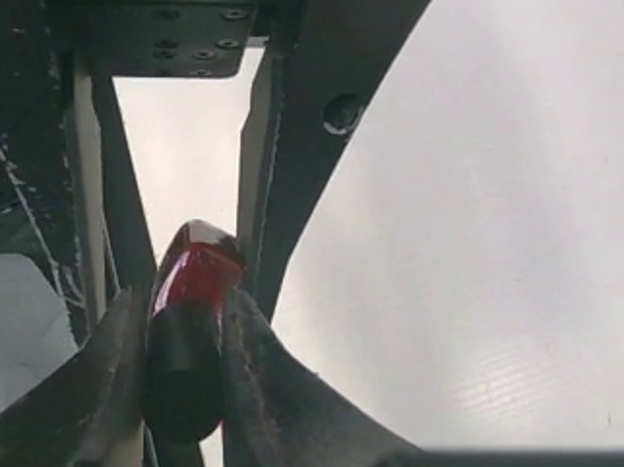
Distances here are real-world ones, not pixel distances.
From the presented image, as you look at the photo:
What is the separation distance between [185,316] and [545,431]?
32.6 centimetres

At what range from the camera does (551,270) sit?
445 mm

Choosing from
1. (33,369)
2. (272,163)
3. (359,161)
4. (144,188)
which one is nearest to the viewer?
(272,163)

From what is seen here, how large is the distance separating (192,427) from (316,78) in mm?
67

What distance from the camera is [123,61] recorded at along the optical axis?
17.7 centimetres

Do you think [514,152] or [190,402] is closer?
[190,402]

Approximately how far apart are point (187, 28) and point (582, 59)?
14.31 inches

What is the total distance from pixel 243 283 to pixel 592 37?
0.370m

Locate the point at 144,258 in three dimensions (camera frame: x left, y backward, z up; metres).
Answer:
(0.115, -0.507, -0.017)

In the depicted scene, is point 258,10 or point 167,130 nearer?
point 258,10

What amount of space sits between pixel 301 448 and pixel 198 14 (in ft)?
0.345

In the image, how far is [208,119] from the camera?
52.0 cm

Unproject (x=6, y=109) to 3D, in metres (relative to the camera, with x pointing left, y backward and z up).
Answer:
(0.058, -0.136, 0.024)

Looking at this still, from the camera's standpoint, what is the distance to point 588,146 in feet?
1.498

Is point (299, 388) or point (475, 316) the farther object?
point (475, 316)

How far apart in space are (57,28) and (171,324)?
59mm

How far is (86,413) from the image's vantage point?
0.085 metres

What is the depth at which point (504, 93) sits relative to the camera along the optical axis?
476 millimetres

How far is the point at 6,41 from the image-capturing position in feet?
0.404

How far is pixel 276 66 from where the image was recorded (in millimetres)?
143

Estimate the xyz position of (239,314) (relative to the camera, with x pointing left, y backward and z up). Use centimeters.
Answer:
(1.3, -12.8, -1.4)

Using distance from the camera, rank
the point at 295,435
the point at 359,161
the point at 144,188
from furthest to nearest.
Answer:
the point at 144,188, the point at 359,161, the point at 295,435

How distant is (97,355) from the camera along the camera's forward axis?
10.5cm
